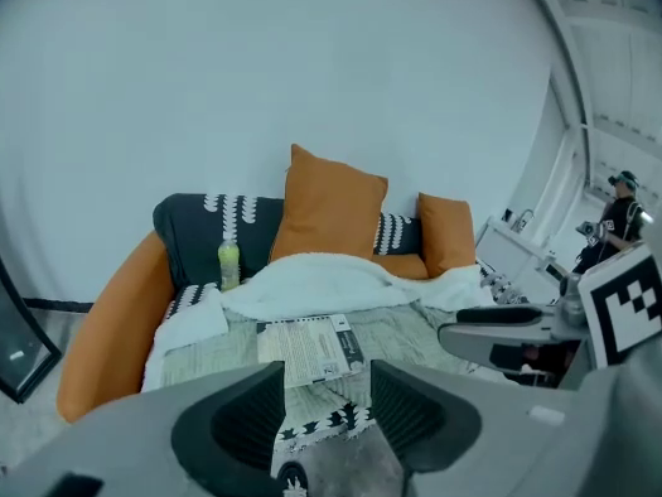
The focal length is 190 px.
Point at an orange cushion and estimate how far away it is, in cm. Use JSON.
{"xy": [332, 204], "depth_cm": 55.7}
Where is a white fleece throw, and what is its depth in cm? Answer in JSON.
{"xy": [298, 285], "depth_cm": 53.5}
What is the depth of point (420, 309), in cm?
68.5
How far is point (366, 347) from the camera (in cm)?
51.0
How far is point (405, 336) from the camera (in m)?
0.574
